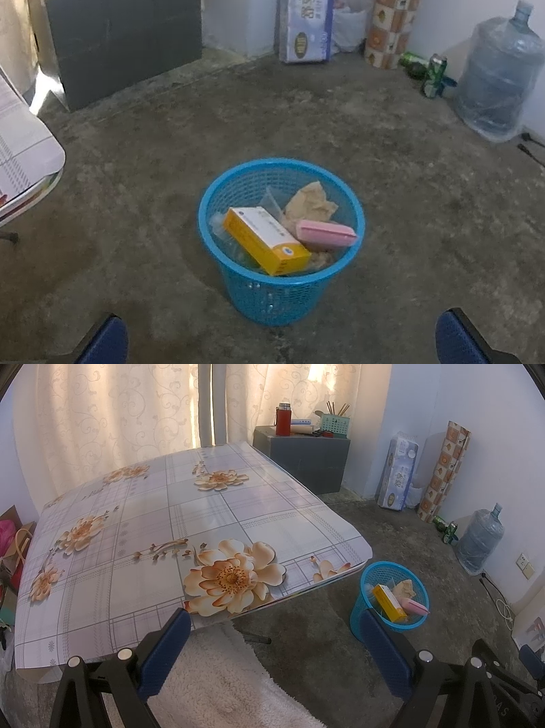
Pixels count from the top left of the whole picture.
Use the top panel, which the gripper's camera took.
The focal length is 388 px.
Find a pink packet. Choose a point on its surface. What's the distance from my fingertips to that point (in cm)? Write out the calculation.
Where the fingertips would meet: pixel (286, 319), depth ≈ 12.9 cm
Pink packet: pixel (326, 233), depth ≈ 53.6 cm
Ahead = object depth - fingertip depth = 53.6 - 12.9 = 40.7 cm
Right of the fingertips ≈ 5.8 cm
Down from the fingertips ≈ -0.8 cm
Total distance = sqrt(ahead^2 + right^2 + down^2) = sqrt(40.7^2 + 5.8^2 + (-0.8)^2) = 41.1 cm
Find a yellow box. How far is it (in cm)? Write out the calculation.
Location: (267, 241)
Edge pixels: (230, 207), (298, 272)
Apparent size = sqrt((298 - 230)^2 + (272 - 207)^2) = 94 px
True size ≈ 12.9 cm
Depth = focal length * true size / apparent size = 388 * 12.9 / 94 = 53.2 cm
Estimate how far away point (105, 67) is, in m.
1.059
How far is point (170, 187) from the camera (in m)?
0.886
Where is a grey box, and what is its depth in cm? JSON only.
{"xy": [123, 37], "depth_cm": 104.3}
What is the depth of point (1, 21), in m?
0.826
